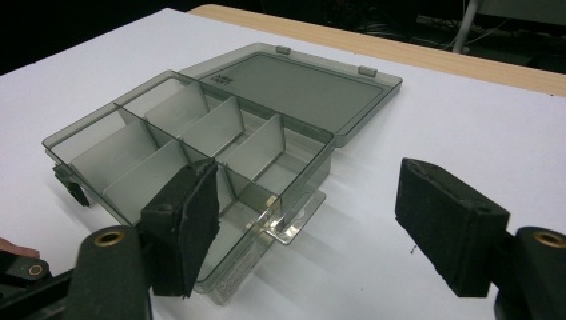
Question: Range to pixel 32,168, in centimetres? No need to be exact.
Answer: About 27 centimetres.

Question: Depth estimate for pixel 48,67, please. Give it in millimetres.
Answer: The depth is 420 millimetres.

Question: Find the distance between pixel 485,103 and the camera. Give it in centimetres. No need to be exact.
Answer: 27 centimetres or so.

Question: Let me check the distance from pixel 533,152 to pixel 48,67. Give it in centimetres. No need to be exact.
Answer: Close to 59 centimetres.

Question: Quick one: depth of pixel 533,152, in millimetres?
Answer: 229 millimetres.

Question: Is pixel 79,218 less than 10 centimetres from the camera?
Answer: No

